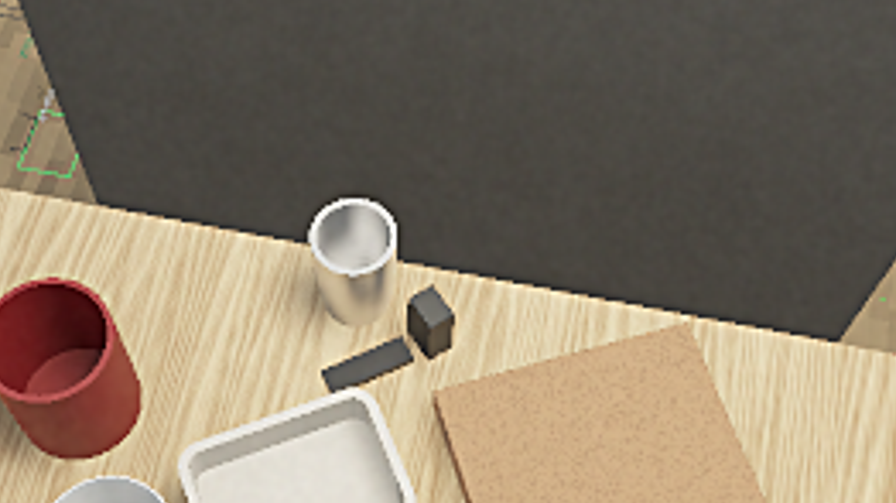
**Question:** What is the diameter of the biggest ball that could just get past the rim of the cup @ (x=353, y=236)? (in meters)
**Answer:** 0.05

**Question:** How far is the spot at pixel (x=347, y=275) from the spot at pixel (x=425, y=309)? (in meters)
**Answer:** 0.06

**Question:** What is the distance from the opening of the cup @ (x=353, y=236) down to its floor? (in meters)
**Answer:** 0.08

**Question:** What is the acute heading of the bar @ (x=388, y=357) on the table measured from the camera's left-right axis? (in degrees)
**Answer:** 27

